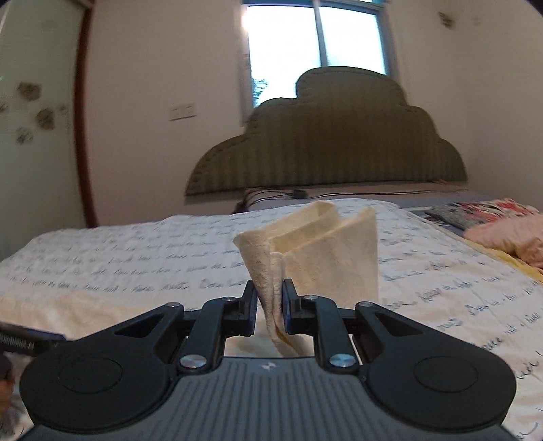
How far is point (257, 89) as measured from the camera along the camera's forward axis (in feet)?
5.066

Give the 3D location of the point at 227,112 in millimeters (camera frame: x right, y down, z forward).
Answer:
(-306, -785, 1534)

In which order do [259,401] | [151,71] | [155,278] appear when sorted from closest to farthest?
1. [259,401]
2. [155,278]
3. [151,71]

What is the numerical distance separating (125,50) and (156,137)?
79.7 centimetres

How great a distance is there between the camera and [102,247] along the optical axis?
0.567m

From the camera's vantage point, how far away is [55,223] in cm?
122.0

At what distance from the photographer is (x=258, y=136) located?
152.8 cm

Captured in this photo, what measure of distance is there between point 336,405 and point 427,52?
2614mm

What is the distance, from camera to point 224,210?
1.685 m

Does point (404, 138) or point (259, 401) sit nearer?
point (259, 401)

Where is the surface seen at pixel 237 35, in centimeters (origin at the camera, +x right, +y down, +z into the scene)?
(-25.5, -136.9, 138.1)

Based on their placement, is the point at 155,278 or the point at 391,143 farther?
the point at 391,143

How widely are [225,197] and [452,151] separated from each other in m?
1.908

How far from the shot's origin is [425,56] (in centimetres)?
154.7

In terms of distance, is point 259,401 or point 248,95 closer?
point 259,401

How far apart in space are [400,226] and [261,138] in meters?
1.161

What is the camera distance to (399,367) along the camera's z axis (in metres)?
0.051

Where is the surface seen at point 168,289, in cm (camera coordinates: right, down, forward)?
(-17.4, 9.7, 38.8)

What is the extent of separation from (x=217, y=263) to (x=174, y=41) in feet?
5.737

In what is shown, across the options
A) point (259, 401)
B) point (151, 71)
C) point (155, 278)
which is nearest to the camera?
point (259, 401)

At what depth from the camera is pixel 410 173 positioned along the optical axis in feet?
5.538

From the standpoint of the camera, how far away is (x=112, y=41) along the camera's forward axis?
48.42 inches

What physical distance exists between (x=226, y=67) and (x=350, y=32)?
3.412 ft
